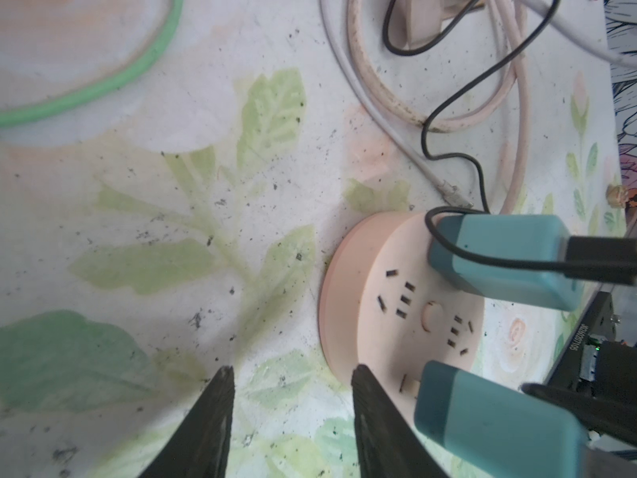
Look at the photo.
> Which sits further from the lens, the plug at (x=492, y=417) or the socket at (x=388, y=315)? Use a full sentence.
Of the socket at (x=388, y=315) and the plug at (x=492, y=417), the more remote from the camera is the socket.
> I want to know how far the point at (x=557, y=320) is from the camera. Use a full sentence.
The point at (x=557, y=320) appears at a camera distance of 31.5 centimeters.
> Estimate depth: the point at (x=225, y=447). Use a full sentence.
The point at (x=225, y=447) appears at a camera distance of 8.4 centimeters.
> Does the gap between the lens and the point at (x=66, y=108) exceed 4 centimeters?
Yep
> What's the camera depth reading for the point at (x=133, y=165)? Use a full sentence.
The estimated depth of the point at (x=133, y=165) from the camera is 9.1 centimeters.
